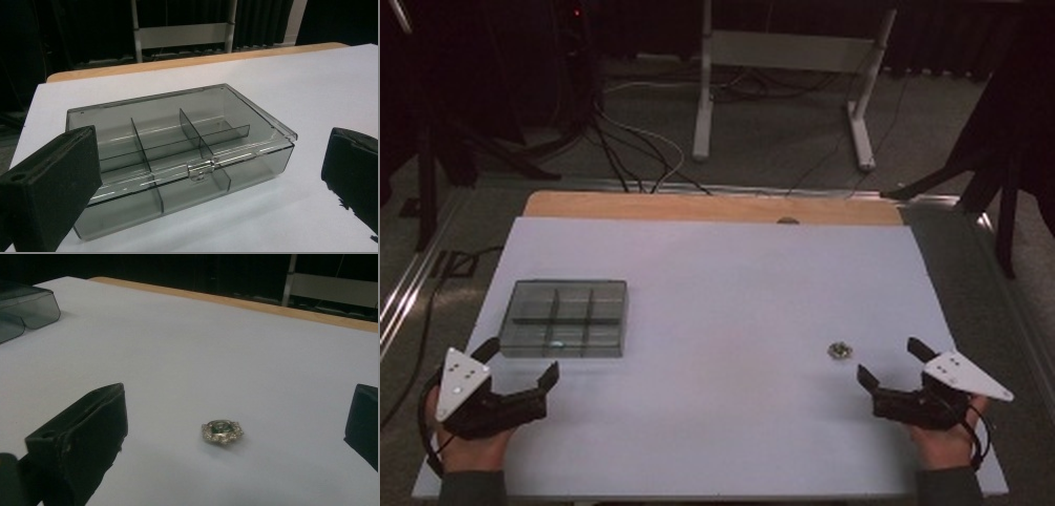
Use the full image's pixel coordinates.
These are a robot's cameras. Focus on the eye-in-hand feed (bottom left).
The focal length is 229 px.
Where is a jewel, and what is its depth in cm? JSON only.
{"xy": [223, 431], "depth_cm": 18.8}
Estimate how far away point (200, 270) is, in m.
1.604
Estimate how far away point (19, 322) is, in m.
0.348
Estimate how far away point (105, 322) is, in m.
0.383
